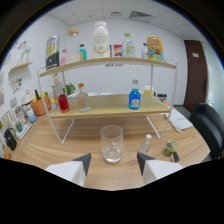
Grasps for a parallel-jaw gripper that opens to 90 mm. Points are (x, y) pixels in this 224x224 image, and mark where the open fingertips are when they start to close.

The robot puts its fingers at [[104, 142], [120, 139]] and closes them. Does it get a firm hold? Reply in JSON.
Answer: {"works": false, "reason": "too_narrow"}

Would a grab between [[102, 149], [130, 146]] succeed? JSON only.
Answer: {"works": false, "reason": "slips"}

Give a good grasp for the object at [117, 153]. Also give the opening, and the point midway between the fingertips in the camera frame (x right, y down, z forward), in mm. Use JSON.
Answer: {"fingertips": [[97, 139], [125, 138]], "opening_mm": 83, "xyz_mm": [0, 78, 248]}

